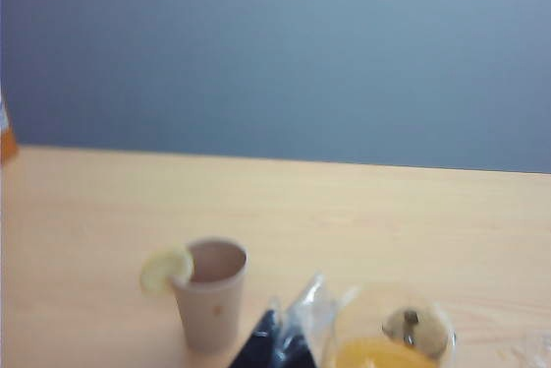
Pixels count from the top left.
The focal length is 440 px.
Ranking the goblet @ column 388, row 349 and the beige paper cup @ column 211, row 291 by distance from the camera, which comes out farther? The beige paper cup is further.
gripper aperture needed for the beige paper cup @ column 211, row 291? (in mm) I'd say 63 millimeters.
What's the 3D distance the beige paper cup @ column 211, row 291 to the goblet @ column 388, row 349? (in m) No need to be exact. ~0.19 meters
